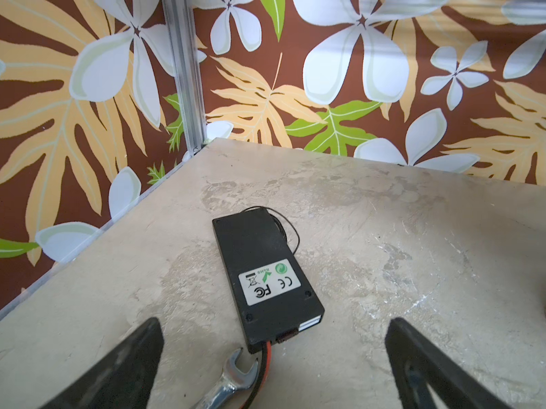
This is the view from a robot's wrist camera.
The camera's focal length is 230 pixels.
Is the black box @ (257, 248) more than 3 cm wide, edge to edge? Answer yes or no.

yes

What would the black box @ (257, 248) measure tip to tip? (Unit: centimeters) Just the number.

13.9

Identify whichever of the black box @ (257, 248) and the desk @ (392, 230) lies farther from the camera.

desk

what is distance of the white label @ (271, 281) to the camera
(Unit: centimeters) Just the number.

20.7

